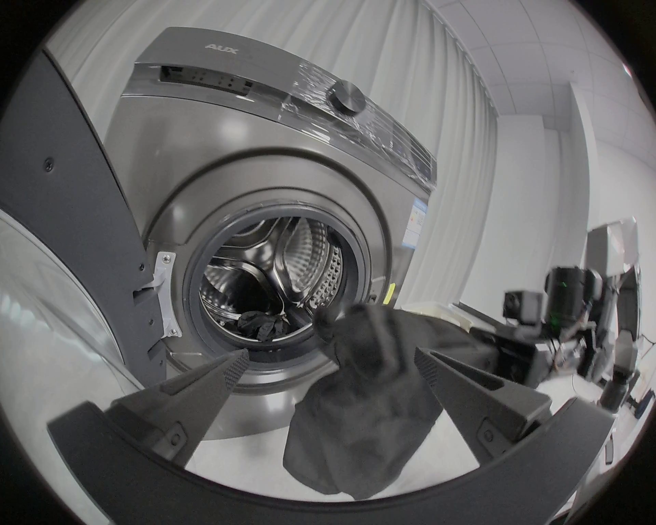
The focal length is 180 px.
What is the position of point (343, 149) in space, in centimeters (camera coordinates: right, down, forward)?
(2.5, -16.6, 23.5)

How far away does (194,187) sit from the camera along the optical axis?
6.76 inches

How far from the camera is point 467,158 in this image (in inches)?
46.49

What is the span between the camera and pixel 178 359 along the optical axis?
21.9 centimetres

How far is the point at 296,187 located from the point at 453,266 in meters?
1.901

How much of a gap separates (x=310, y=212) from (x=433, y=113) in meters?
1.276

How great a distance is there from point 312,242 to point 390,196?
357 mm

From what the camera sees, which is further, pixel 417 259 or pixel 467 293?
pixel 467 293

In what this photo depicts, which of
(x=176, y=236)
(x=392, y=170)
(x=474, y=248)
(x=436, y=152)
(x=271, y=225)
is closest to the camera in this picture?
(x=176, y=236)

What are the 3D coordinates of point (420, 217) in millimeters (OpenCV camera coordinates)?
(220, -105, 385)

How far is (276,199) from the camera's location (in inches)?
8.93

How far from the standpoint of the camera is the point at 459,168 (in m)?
1.140

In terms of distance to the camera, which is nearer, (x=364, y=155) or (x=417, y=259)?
(x=364, y=155)

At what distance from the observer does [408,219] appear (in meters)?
0.362

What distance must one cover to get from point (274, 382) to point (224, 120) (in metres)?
0.470

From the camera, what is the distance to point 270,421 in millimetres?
367

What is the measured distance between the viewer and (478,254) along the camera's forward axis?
197.6 centimetres

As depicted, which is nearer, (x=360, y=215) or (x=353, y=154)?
(x=353, y=154)

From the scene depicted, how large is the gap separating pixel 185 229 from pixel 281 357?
30.5 cm

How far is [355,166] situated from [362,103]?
102mm

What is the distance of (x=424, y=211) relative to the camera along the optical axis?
1.265 ft

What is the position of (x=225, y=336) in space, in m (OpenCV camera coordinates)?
(-0.200, 0.147, 0.306)

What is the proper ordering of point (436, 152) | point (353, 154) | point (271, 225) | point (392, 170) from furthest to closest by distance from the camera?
point (436, 152), point (271, 225), point (392, 170), point (353, 154)
